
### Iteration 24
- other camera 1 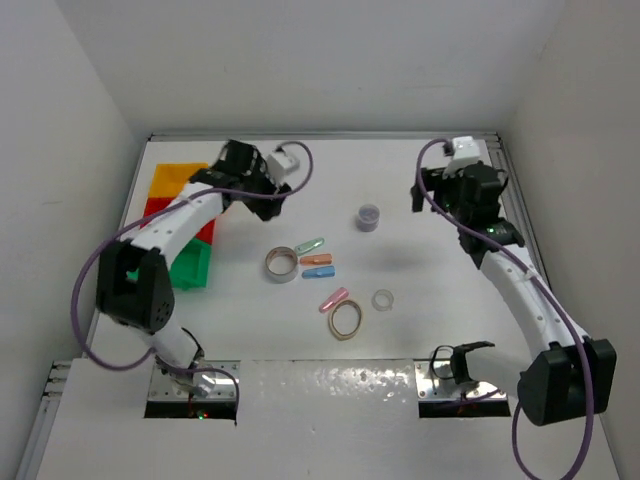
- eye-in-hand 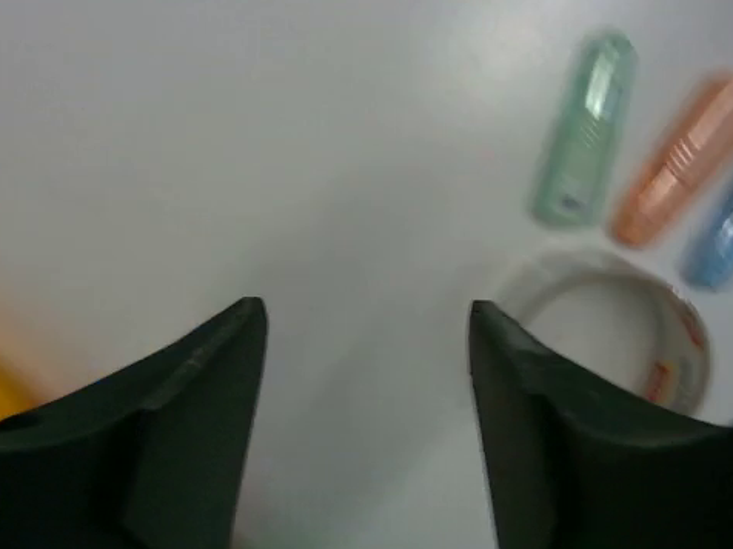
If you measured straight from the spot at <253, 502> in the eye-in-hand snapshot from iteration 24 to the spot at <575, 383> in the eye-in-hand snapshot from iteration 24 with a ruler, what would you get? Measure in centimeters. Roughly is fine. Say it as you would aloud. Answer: Twenty-seven centimetres
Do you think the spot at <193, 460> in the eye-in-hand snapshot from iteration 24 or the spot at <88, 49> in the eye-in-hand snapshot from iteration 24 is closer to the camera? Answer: The spot at <193, 460> in the eye-in-hand snapshot from iteration 24

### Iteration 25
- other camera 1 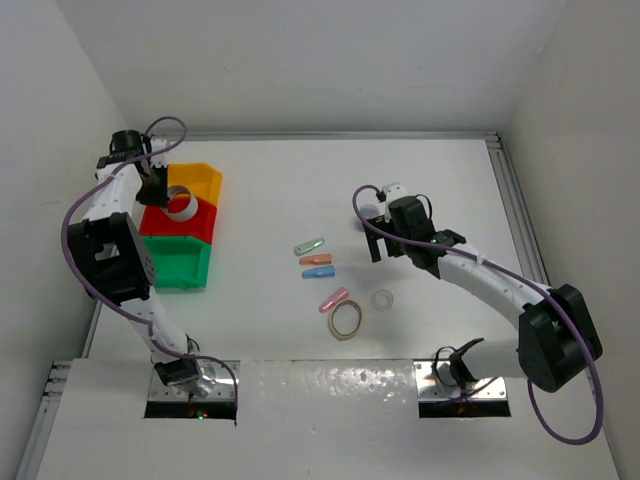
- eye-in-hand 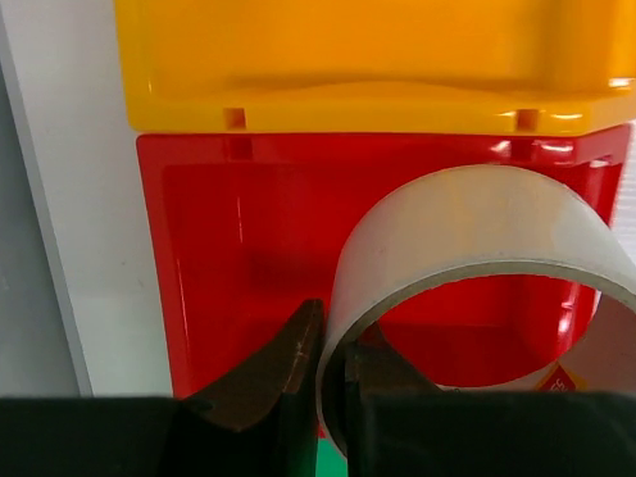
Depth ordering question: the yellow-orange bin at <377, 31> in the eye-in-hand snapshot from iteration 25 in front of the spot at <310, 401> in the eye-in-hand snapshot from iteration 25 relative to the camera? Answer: No

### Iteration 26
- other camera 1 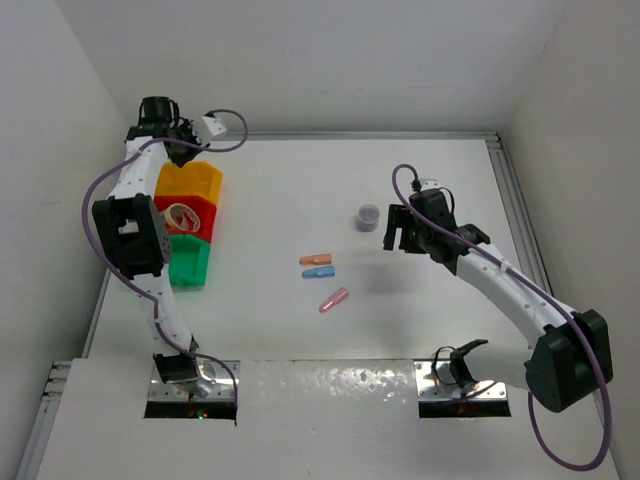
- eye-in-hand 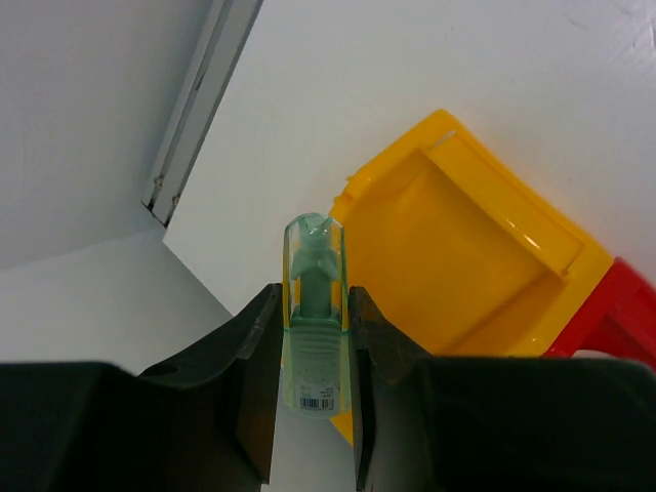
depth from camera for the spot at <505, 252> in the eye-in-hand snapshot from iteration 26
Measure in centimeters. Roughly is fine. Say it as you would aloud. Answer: Twenty-five centimetres
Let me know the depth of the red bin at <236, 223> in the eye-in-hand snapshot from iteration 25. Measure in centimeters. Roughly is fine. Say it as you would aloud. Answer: Twenty-five centimetres
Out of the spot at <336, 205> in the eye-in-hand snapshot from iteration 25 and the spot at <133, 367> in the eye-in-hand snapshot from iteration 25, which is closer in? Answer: The spot at <336, 205> in the eye-in-hand snapshot from iteration 25
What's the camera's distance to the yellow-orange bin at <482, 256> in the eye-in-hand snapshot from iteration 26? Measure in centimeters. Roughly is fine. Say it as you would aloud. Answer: Twenty-six centimetres
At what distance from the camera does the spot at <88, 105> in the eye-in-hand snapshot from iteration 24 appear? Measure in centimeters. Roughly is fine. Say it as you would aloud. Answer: Twenty-nine centimetres
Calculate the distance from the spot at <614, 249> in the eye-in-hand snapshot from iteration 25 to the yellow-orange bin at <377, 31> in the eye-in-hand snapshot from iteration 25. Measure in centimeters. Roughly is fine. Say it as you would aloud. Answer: Fourteen centimetres
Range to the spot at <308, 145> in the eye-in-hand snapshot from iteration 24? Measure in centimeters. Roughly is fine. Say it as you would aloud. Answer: Twenty-eight centimetres
